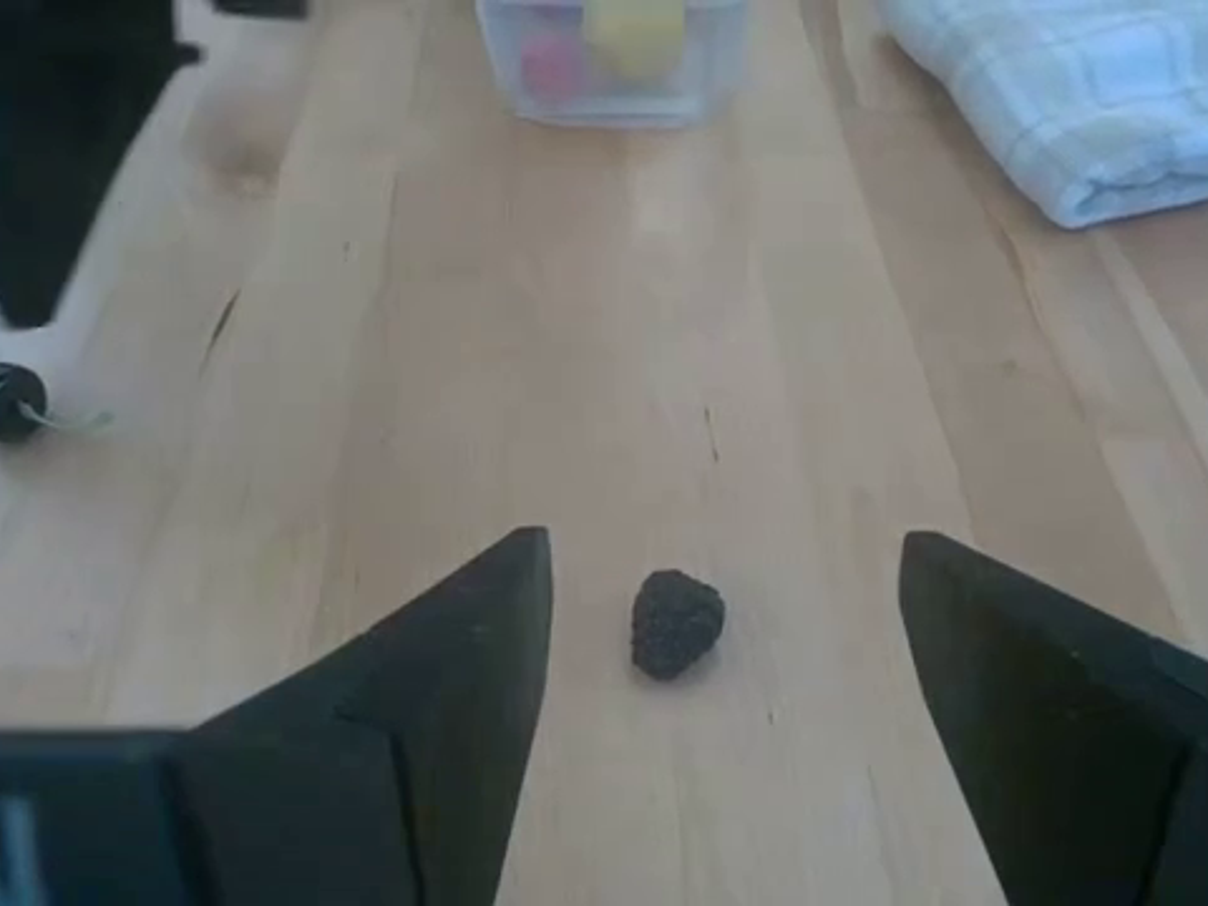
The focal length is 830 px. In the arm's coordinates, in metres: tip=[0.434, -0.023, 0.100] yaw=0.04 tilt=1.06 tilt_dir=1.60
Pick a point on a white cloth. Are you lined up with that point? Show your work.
White cloth: at (1148, 104)
Spot straight below the gripper: (679, 826)
Gap right in the image ≈ 0.180 m
Gap up in the image ≈ 0.244 m
Image right, in the arm's axes = (cos(yaw), sin(yaw)) = (cos(0.04), sin(0.04)) = (0.999, 0.040)
Image up, in the arm's axes = (-sin(yaw), cos(yaw)) = (-0.040, 0.999)
Move = gap right × image right + gap up × image up = 0.180 × (0.999, 0.040) + 0.244 × (-0.040, 0.999) = (0.170, 0.251) m
Target = tip + move = (0.434, -0.023) + (0.170, 0.251) = (0.604, 0.228) m
Distance to move = √(0.170² + 0.251²) = 0.303 m
Lined up (within 0.02 m)? 0.303 ≥ 0.02, so no
